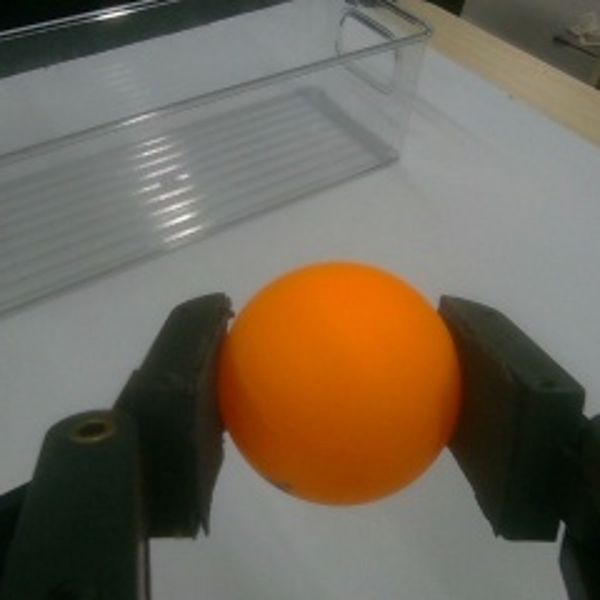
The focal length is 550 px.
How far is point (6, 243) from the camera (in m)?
0.228
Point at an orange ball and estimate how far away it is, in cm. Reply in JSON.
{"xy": [338, 361], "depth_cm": 7.4}
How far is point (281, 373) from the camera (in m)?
0.077
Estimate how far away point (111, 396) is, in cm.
21.1
